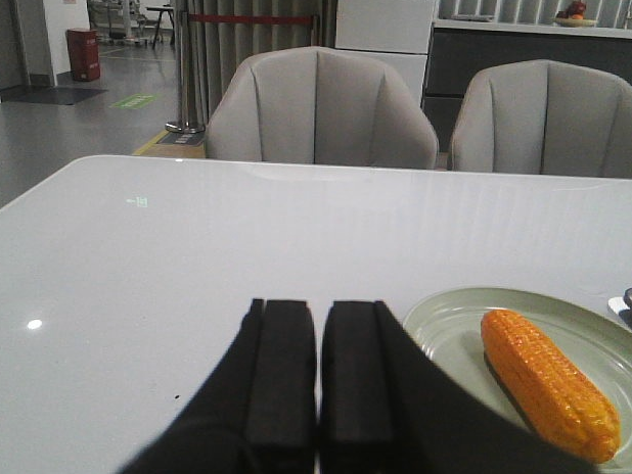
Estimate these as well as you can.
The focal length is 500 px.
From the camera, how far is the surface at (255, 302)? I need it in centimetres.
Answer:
roughly 11.3 centimetres
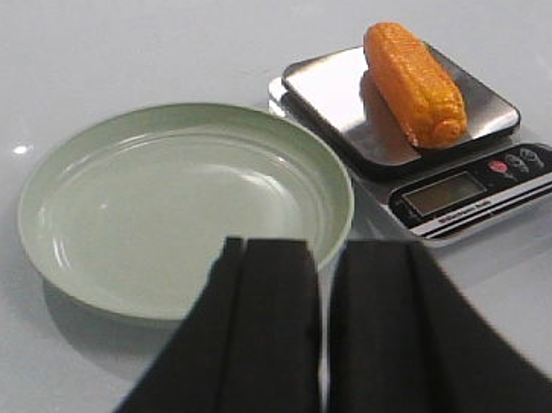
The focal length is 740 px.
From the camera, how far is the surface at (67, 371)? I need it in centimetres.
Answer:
roughly 40.1 centimetres
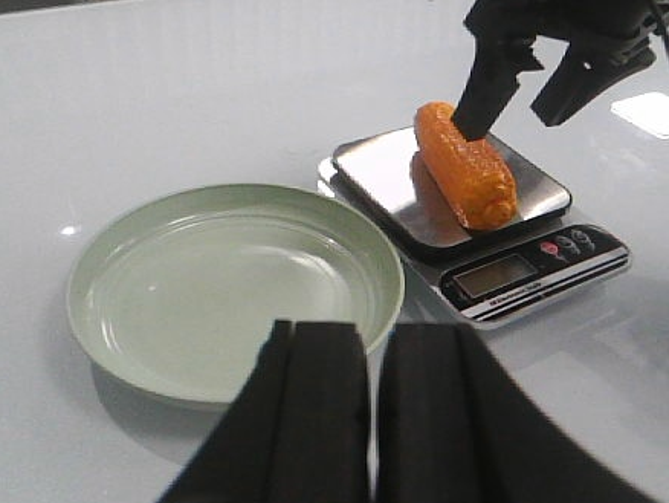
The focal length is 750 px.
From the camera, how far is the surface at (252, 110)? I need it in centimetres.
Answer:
roughly 68.5 centimetres
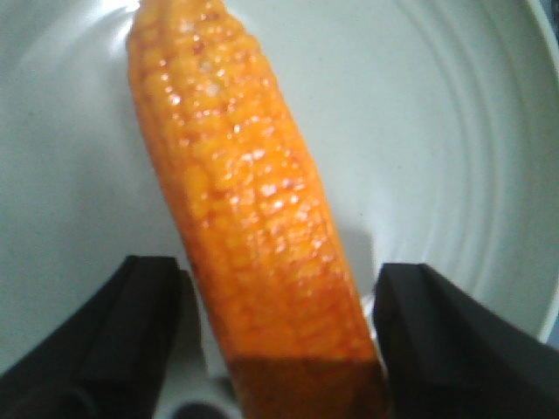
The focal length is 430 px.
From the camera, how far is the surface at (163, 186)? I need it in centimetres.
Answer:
roughly 10.1 centimetres
